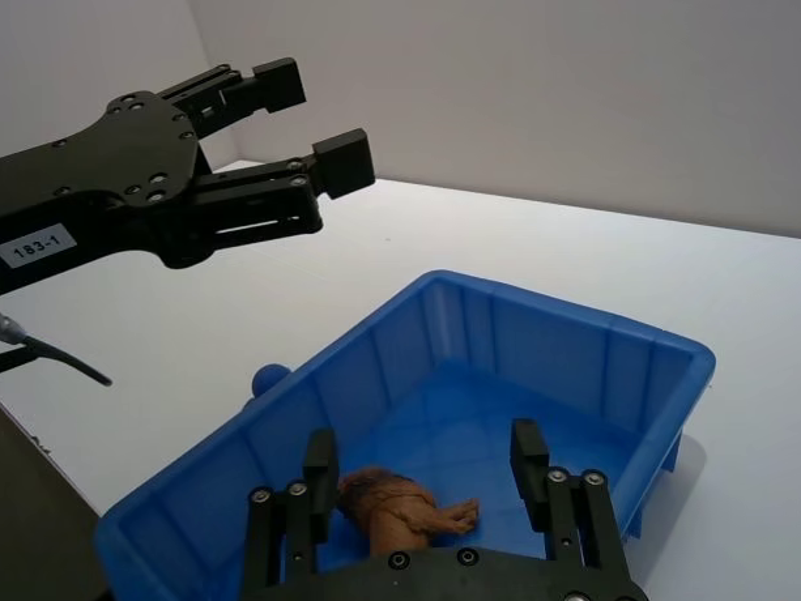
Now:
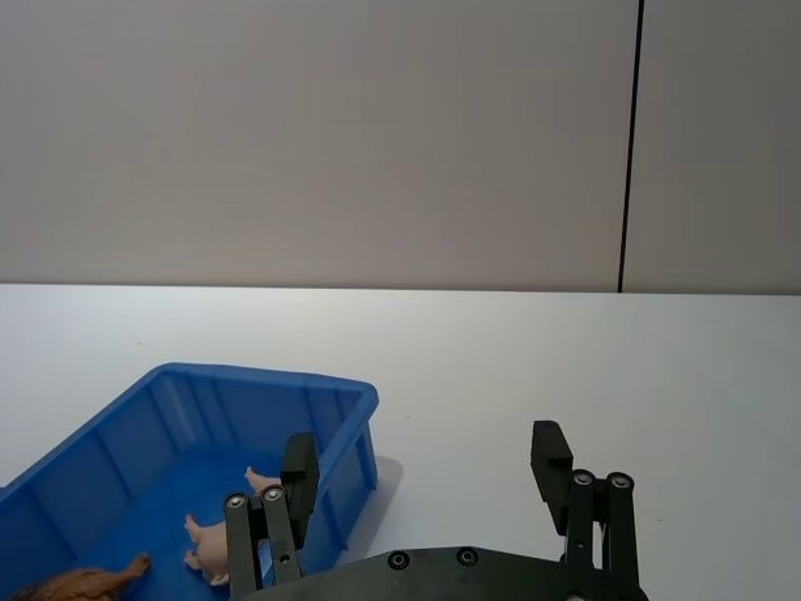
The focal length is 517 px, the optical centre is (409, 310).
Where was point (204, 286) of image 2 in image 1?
[451, 188]
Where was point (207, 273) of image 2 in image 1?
[456, 175]
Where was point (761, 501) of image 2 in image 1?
out of view
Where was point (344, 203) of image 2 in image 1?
[642, 106]
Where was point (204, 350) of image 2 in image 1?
[454, 258]
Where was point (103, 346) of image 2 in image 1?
[355, 237]
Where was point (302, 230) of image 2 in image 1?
[578, 136]
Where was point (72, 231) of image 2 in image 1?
[333, 117]
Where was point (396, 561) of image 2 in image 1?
on the gripper
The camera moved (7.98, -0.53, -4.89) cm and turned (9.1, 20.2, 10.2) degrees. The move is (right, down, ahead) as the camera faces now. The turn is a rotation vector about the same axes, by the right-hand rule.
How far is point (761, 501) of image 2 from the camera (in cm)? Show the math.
Same point in image 1: out of view, so can't triangulate
Estimated depth ≈ 30.3 cm
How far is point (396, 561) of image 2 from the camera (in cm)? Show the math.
Same point in image 1: it moves with the camera, so can't triangulate
Estimated depth ≈ 11.4 cm
